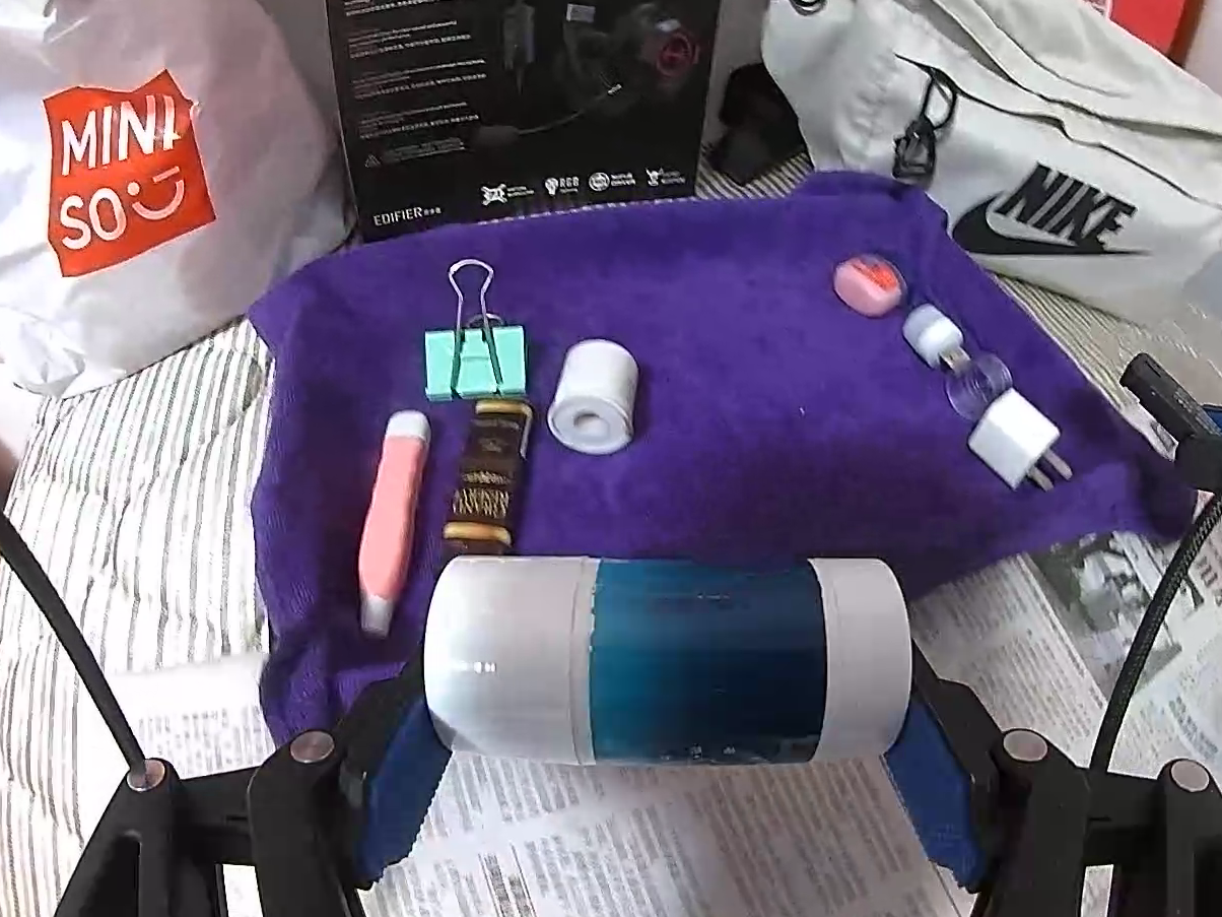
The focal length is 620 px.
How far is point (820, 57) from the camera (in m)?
0.315
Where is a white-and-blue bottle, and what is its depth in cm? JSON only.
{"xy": [667, 659], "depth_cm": 8.6}
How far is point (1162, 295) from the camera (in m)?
0.328
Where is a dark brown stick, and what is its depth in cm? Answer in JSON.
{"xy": [486, 484], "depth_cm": 20.7}
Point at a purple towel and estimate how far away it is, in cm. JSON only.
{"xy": [759, 444], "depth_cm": 24.2}
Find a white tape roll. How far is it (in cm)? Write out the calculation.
Position in the image: (594, 396)
Endpoints: (587, 454), (598, 339)
Apparent size = sqrt((598 - 587)**2 + (454 - 339)**2) = 116 px
Physical size ~ 4.3 cm
Depth = focal length * physical size / apparent size = 620 * 4.3 / 116 = 23.0 cm
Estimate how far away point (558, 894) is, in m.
0.141
